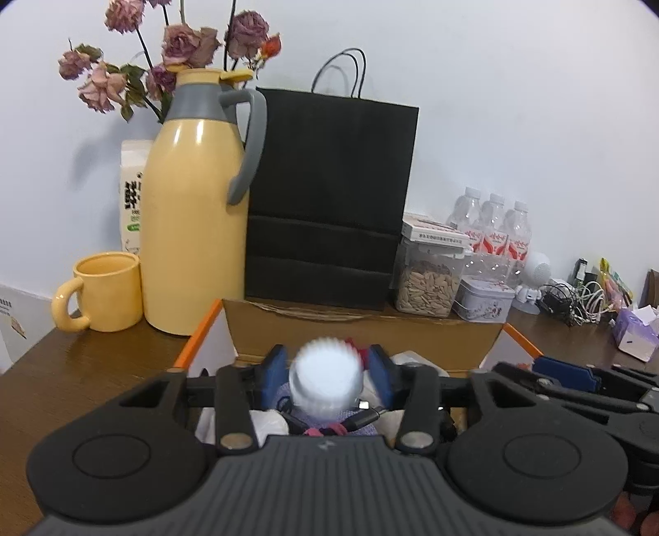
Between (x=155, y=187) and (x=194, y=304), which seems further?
(x=194, y=304)

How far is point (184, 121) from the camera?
0.922 ft

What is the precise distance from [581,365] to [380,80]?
0.617 meters

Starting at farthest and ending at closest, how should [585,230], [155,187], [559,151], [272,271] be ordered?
[585,230]
[559,151]
[272,271]
[155,187]

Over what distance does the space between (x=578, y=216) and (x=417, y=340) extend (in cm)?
63.3

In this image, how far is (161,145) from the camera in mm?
282

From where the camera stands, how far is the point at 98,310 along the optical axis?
0.961 feet

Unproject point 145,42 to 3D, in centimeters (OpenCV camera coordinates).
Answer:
(-37.5, -47.7, 40.9)

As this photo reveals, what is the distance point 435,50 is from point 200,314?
0.615m

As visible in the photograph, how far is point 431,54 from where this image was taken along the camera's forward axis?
459 mm

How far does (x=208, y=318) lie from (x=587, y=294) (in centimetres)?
80.8

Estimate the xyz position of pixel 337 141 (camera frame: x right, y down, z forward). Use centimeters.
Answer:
(1.5, -19.6, 42.2)

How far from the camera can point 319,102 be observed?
406 millimetres

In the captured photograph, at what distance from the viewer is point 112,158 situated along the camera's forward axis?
1.622 feet

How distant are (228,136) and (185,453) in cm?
32.4

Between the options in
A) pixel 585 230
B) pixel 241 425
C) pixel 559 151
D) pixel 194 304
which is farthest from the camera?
pixel 585 230

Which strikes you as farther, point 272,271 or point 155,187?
point 272,271

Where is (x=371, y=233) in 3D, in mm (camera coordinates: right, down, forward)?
(66, -62, 460)

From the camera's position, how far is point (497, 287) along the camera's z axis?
0.496 m

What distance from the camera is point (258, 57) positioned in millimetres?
278

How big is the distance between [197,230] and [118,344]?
16.6 centimetres

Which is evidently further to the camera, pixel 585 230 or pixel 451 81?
pixel 585 230

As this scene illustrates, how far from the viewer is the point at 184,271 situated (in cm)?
31.5
